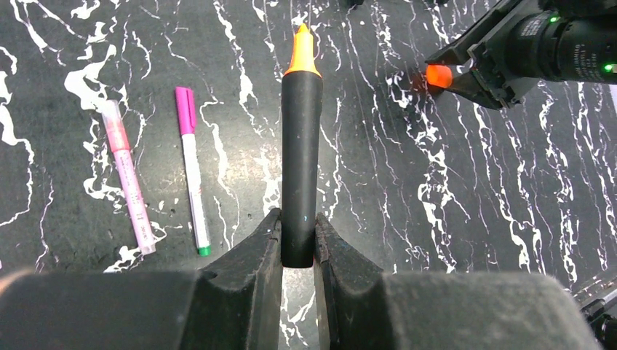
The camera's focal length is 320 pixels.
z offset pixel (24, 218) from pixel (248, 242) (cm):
11.3
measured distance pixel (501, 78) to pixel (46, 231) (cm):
41.1
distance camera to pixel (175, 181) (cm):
25.8
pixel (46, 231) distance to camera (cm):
21.9
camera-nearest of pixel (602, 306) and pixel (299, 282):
pixel (299, 282)
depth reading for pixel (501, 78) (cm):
30.8
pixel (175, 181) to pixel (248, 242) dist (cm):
18.0
